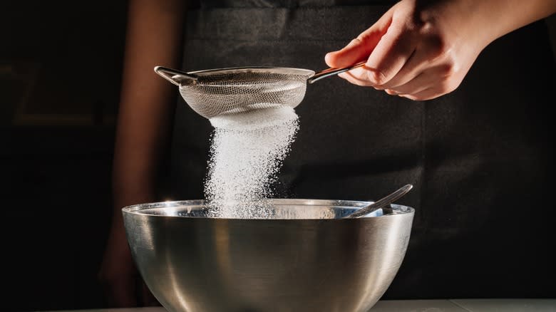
Of the bowl rim near 276,200 and the sieve rim near 254,69, the bigger one in real life is the bowl rim.
The sieve rim near 254,69 sits 74.0 centimetres from the camera.
The distance of the sieve rim near 254,69 from the bowl rim near 276,200 is about 11.4 centimetres.
The fine mesh sieve has a depth from the camera of 77.2 centimetres.
